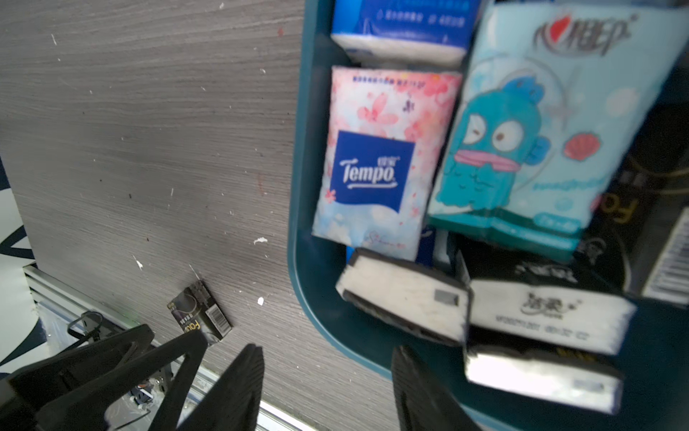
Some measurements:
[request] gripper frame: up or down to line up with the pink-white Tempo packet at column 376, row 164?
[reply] Up
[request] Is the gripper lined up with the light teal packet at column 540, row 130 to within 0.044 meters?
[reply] Nope
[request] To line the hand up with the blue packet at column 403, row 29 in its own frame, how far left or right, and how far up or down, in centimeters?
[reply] Right by 2.4 centimeters and up by 10.5 centimeters
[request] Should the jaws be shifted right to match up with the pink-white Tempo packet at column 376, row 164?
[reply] Yep
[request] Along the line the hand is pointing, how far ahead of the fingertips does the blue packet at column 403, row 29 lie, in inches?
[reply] Roughly 1.7 inches
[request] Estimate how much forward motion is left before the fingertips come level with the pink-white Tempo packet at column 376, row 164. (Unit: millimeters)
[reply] Roughly 38 millimeters
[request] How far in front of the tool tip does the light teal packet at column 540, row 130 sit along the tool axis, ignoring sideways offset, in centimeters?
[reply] Roughly 1.9 centimeters
